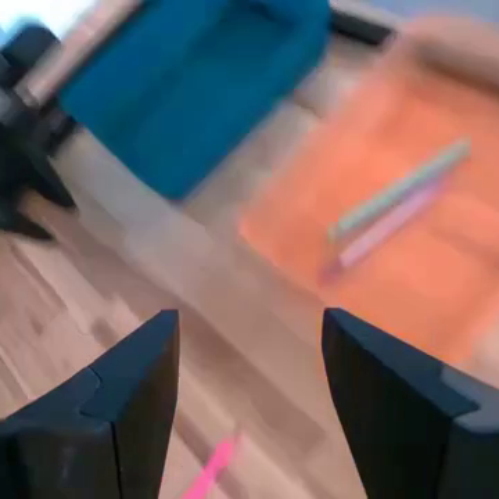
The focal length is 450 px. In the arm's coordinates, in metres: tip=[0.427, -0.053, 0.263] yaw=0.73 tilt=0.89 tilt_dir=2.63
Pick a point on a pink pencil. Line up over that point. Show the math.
Pink pencil: pixel (388, 223)
Going straight down, the gripper lands at: (366, 427)
Gap right in the picture ≈ 0.043 m
Gap up in the picture ≈ 0.162 m
Picture right, in the arm's axes = (cos(yaw), sin(yaw)) = (cos(0.73), sin(0.73)) = (0.745, 0.667)
Picture up, in the arm's axes = (-sin(yaw), cos(yaw)) = (-0.667, 0.745)
Move = gap right × picture right + gap up × picture up = 0.043 × (0.745, 0.667) + 0.162 × (-0.667, 0.745) = (-0.076, 0.149) m
Goal = tip + move = (0.427, -0.053) + (-0.076, 0.149) = (0.351, 0.096) m
Distance to move = √((-0.076)² + 0.149²) = 0.167 m
Lined up to begin with (within 0.02 m)? 0.167 ≥ 0.02, so no
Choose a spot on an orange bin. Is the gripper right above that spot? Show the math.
Orange bin: pixel (469, 81)
Going straight down, the gripper lands at: (366, 427)
Gap right in the picture ≈ 0.135 m
Gap up in the picture ≈ 0.292 m
Picture right, in the arm's axes = (cos(yaw), sin(yaw)) = (cos(0.73), sin(0.73)) = (0.745, 0.667)
Picture up, in the arm's axes = (-sin(yaw), cos(yaw)) = (-0.667, 0.745)
Move = gap right × picture right + gap up × picture up = 0.135 × (0.745, 0.667) + 0.292 × (-0.667, 0.745) = (-0.094, 0.308) m
Goal = tip + move = (0.427, -0.053) + (-0.094, 0.308) = (0.333, 0.255) m
Distance to move = √((-0.094)² + 0.308²) = 0.322 m
Lined up (within 0.02 m)? 0.322 ≥ 0.02, so no
